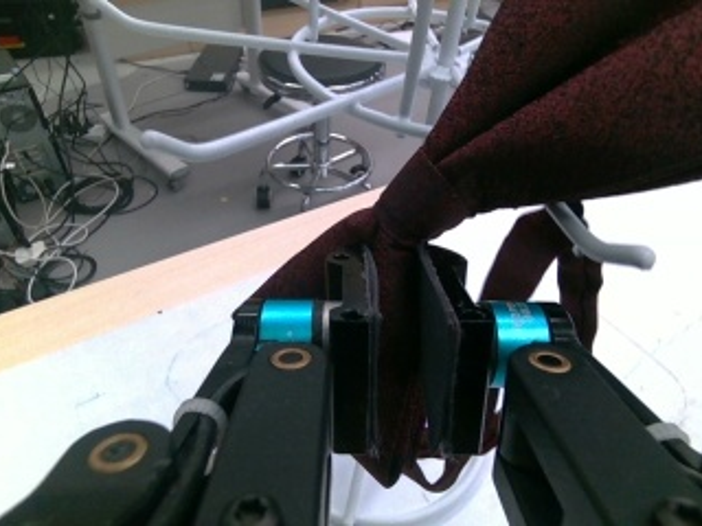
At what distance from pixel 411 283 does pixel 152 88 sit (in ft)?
7.743

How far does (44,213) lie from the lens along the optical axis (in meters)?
1.429

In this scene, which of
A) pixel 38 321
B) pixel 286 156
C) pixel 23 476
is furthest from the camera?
pixel 286 156

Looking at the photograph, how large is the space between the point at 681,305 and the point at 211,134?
1778 millimetres

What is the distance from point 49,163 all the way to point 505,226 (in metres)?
1.487

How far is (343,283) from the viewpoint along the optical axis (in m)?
0.091

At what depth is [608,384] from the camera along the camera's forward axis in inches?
2.56

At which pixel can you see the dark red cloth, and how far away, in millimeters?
(584, 99), 76 millimeters

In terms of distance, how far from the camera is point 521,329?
0.264ft

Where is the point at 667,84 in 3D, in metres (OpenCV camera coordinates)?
(0.047, -0.027, 0.071)

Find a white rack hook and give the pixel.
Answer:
(608, 250)

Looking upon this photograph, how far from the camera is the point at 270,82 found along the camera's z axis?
1.107m

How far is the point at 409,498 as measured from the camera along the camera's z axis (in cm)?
24.6

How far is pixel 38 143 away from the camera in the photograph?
4.504ft

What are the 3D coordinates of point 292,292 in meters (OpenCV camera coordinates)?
(-0.013, 0.007, 0.109)

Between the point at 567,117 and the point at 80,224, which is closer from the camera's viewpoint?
the point at 567,117

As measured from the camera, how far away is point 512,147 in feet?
0.271

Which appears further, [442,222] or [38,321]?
[38,321]
